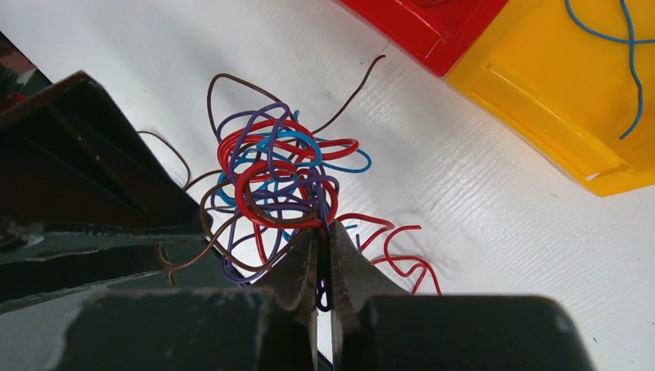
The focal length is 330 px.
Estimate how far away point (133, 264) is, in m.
0.161
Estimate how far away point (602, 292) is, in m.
0.236
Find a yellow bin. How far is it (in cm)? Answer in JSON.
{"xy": [540, 71], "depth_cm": 21.3}
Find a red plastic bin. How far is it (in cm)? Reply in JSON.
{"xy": [435, 27], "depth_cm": 18.8}
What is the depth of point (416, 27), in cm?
19.4
